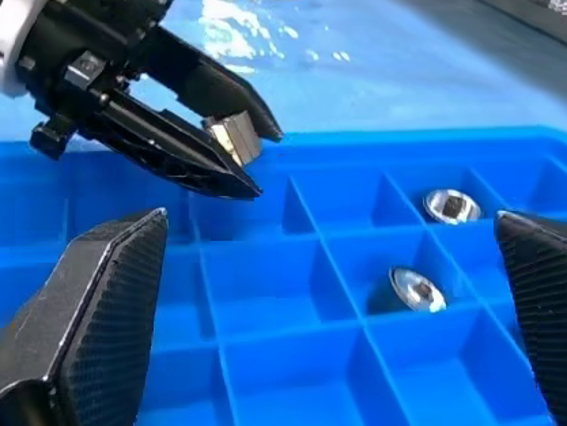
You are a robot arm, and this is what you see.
Q: Camera-to-point at (329, 158) range?
A: 269 mm.
Q: Camera-to-point at (322, 146) range?
A: 264 mm.
Q: Camera-to-point at (127, 413) range?
A: 79 mm.
Q: Camera-to-point at (321, 423) range?
A: 199 mm.
Q: Camera-to-point at (560, 40) range?
A: 666 mm.
Q: Camera-to-point at (23, 252) range?
A: 238 mm.
